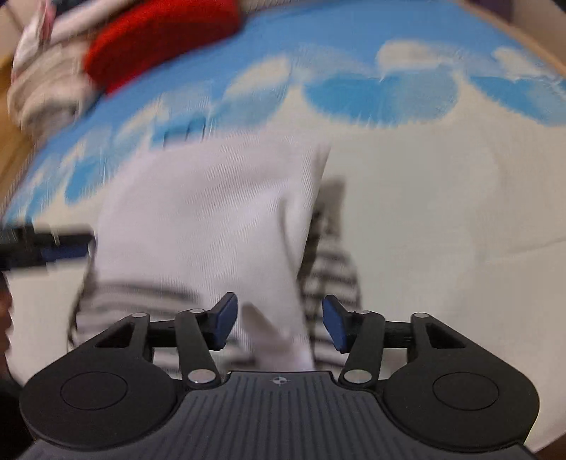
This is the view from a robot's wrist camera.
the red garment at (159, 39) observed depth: 24.0 inches
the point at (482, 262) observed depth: 7.3 inches
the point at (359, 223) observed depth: 9.4 inches
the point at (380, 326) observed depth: 3.2 inches
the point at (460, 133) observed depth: 10.1 inches
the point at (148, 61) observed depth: 26.9 inches
